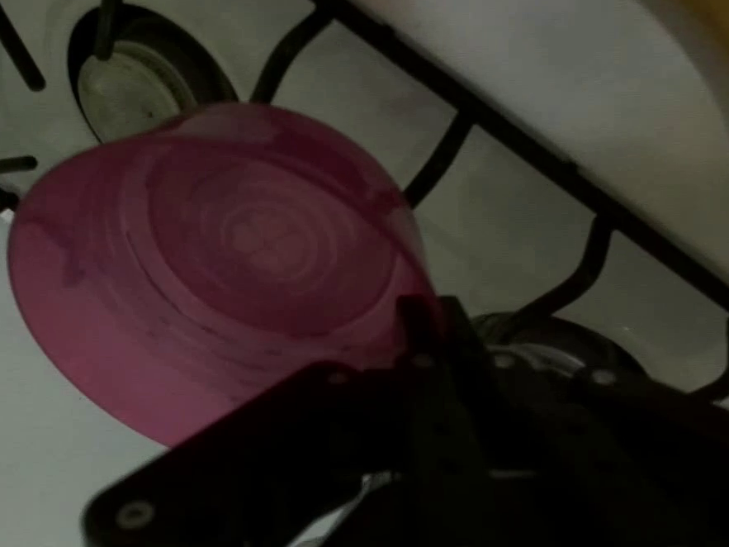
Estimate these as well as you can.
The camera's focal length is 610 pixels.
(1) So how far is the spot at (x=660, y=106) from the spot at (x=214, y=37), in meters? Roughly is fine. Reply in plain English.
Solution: The vector from the spot at (x=660, y=106) to the spot at (x=214, y=37) has a length of 0.15 m.
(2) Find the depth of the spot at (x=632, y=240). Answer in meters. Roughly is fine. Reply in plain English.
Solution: The distance between the lens and the spot at (x=632, y=240) is 0.20 m.
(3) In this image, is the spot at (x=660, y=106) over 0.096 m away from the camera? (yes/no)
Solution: yes
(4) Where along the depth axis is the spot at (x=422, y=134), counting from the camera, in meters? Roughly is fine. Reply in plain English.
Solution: Relative to the camera, the spot at (x=422, y=134) sits at a depth of 0.21 m.
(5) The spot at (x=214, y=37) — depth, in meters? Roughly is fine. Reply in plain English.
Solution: The distance between the camera and the spot at (x=214, y=37) comes out to 0.22 m.
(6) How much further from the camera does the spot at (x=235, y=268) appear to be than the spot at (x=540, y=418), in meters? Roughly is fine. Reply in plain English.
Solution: Seen from the camera, the spot at (x=235, y=268) lies further off than the spot at (x=540, y=418) by about 0.09 m.
